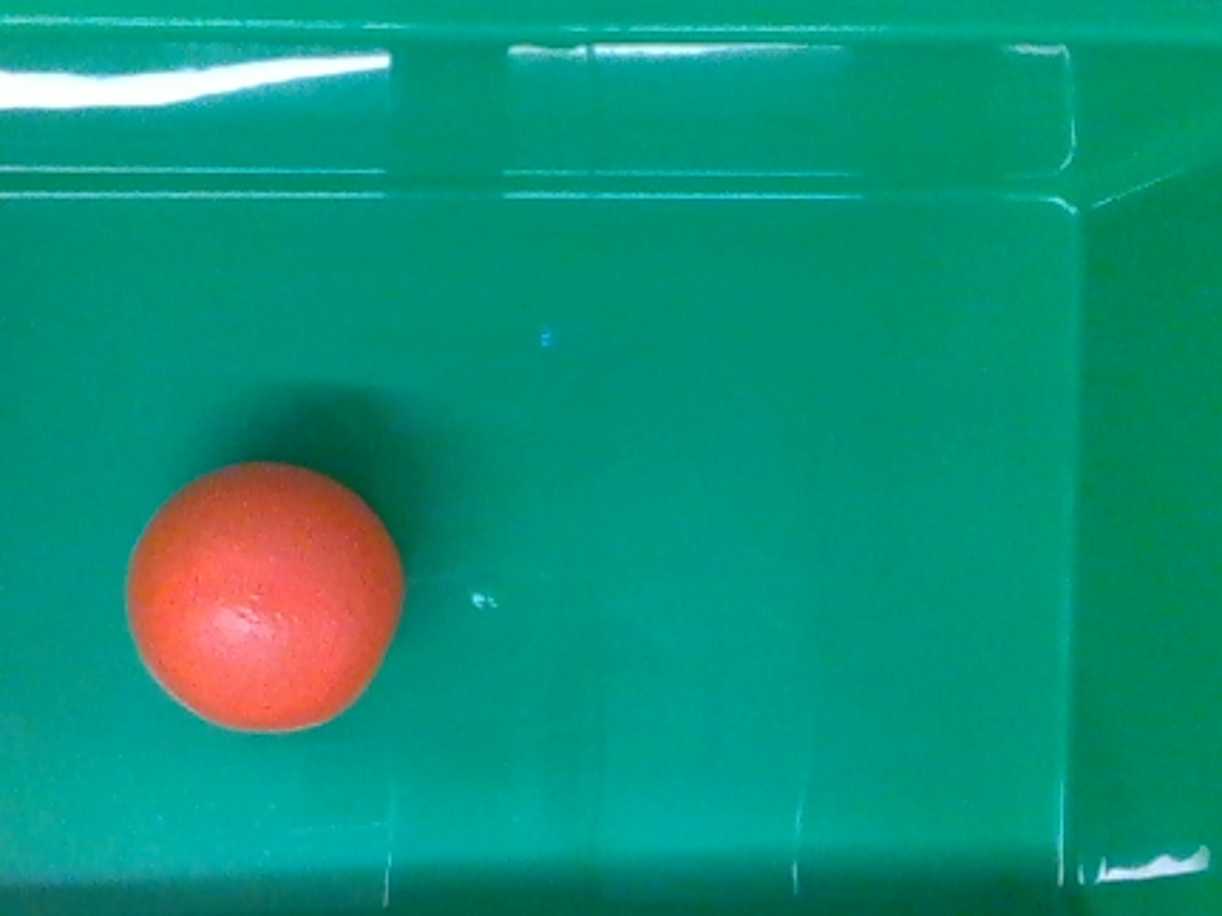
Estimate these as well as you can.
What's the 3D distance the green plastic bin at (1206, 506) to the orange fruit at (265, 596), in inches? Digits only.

9.5

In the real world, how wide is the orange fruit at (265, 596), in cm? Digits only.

7.0

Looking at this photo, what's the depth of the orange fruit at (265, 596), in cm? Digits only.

43.8

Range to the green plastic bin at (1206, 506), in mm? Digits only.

444

